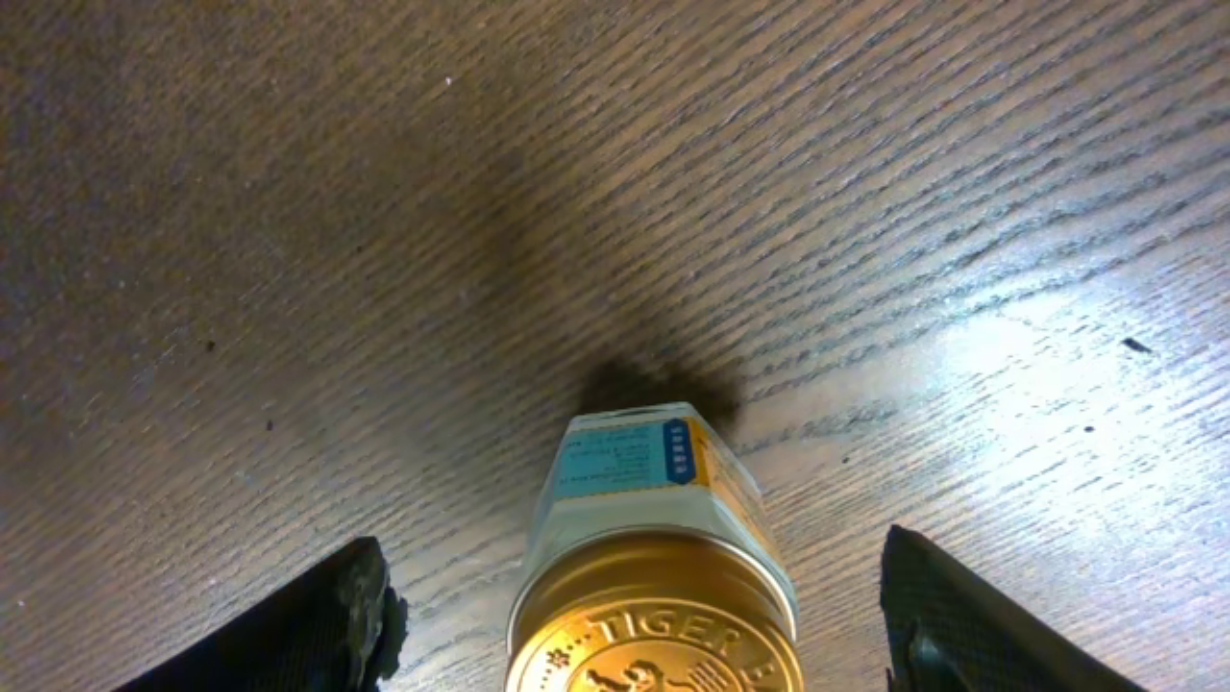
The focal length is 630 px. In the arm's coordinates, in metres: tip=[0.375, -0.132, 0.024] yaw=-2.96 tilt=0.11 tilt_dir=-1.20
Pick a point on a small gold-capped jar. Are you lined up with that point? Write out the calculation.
Small gold-capped jar: at (656, 608)
Where the gripper would land: (608, 572)
Error right in the image ≈ 0.007 m
Error up in the image ≈ 0.011 m (measured in the arm's xy plane; from this camera angle, the point appears below the landing spot)
Image right, in the arm's axes = (cos(yaw), sin(yaw)) = (cos(-2.96), sin(-2.96)) = (-0.984, -0.181)
Image up, in the arm's axes = (-sin(yaw), cos(yaw)) = (0.181, -0.984)
Move = error right × image right + error up × image up = 0.007 × (-0.984, -0.181) + 0.011 × (0.181, -0.984) = (-0.005, -0.012) m
New position = tip + move = (0.375, -0.132) + (-0.005, -0.012) = (0.370, -0.144) m
Length of the move = √((-0.005)² + (-0.012)²) = 0.013 m
Lined up (within 0.02 m)? 0.013 < 0.02, so yes
